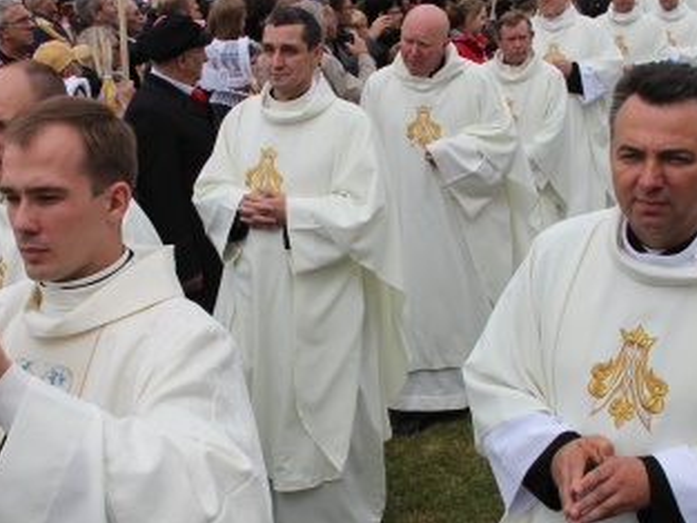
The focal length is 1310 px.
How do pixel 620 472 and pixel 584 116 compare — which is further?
pixel 584 116

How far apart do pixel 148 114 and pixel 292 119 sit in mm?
901

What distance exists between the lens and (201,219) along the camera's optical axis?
20.8ft

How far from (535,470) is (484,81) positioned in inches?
183

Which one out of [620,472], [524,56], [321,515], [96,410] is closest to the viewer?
[96,410]

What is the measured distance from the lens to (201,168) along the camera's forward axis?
6.60 meters

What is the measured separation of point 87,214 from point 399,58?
17.0 feet

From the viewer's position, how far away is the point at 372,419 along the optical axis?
20.1ft

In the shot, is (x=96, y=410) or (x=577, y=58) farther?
(x=577, y=58)

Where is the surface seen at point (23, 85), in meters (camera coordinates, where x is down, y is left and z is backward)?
(-0.55, 1.01, -4.09)

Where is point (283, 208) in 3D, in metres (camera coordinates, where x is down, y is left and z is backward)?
(-0.23, 0.28, -5.74)

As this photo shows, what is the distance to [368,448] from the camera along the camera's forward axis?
610 cm

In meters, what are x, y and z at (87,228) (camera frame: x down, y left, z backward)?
(-0.07, 0.52, -2.59)

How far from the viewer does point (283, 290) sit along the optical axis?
5.91 meters

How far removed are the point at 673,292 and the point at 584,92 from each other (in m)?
6.82

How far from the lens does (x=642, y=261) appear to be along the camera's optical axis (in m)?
3.23

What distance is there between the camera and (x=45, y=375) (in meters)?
2.68

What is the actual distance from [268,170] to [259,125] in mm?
231

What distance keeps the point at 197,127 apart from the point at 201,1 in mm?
13012

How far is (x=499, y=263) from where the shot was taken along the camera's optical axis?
7.70m

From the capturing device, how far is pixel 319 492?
592 centimetres

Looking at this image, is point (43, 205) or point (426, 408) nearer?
point (43, 205)

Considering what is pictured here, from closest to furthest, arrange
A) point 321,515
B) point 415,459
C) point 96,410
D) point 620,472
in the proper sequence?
point 96,410
point 620,472
point 321,515
point 415,459
